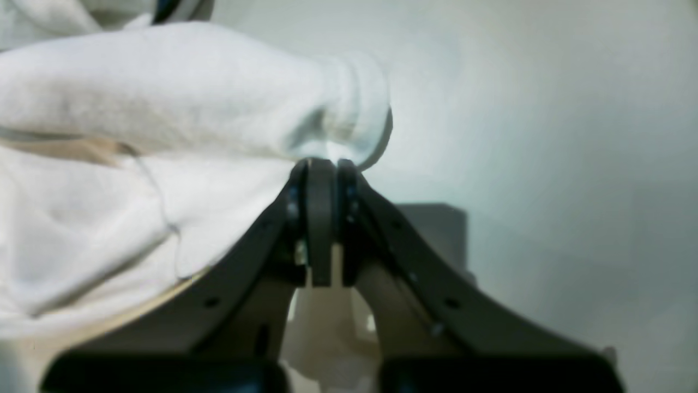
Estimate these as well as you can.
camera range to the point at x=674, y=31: 11.2cm
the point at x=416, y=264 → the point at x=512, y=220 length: 7.9cm
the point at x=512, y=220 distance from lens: 12.7cm
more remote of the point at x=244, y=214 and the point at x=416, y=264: the point at x=244, y=214
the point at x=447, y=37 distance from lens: 12.9cm
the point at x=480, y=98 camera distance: 12.8cm
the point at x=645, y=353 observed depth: 11.8cm
